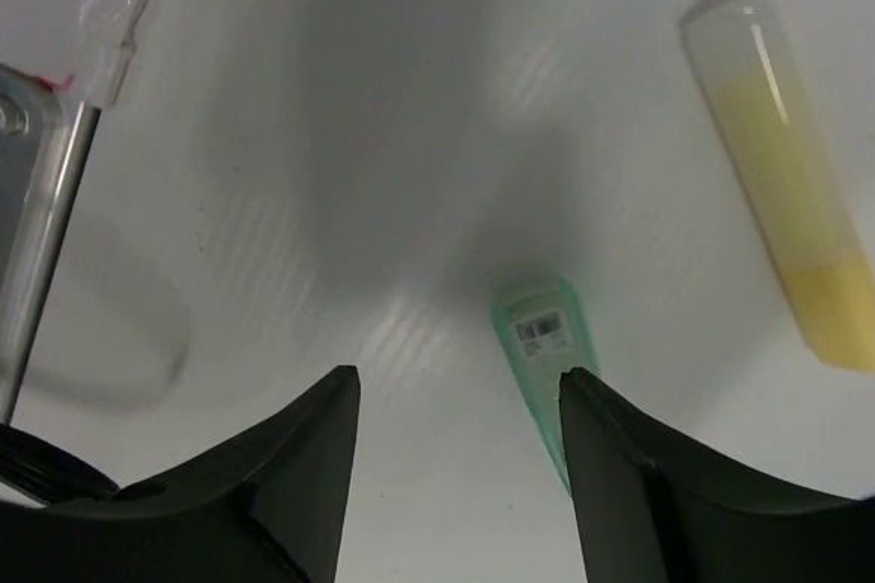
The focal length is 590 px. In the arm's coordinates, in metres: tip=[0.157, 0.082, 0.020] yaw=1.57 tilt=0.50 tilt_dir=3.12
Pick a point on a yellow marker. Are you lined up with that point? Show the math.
Yellow marker: pixel (735, 44)
Going straight down, the gripper lands at: (456, 324)
Offset right in the image ≈ 0.077 m
Offset up in the image ≈ 0.081 m
Image right, in the arm's axes = (cos(yaw), sin(yaw)) = (cos(1.57), sin(1.57)) = (0.001, 1.000)
Image up, in the arm's axes = (-sin(yaw), cos(yaw)) = (-1.000, 0.001)
Move = offset right * image right + offset up * image up = 0.077 * (0.001, 1.000) + 0.081 * (-1.000, 0.001) = (-0.081, 0.077) m
Target = tip + move = (0.157, 0.082) + (-0.081, 0.077) = (0.076, 0.159) m
Distance to move = sqrt((-0.081)^2 + 0.077^2) = 0.112 m
Lined up (within 0.02 m)? 0.112 >= 0.02, so no
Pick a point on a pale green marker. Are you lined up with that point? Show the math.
Pale green marker: pixel (538, 316)
Going straight down, the gripper lands at: (456, 324)
Offset right in the image ≈ 0.025 m
Offset up in the image ≈ 0.005 m
Image right, in the arm's axes = (cos(yaw), sin(yaw)) = (cos(1.57), sin(1.57)) = (0.001, 1.000)
Image up, in the arm's axes = (-sin(yaw), cos(yaw)) = (-1.000, 0.001)
Move = offset right * image right + offset up * image up = 0.025 * (0.001, 1.000) + 0.005 * (-1.000, 0.001) = (-0.005, 0.025) m
Target = tip + move = (0.157, 0.082) + (-0.005, 0.025) = (0.152, 0.107) m
Distance to move = sqrt((-0.005)^2 + 0.025^2) = 0.025 m
Lined up (within 0.02 m)? 0.025 >= 0.02, so no
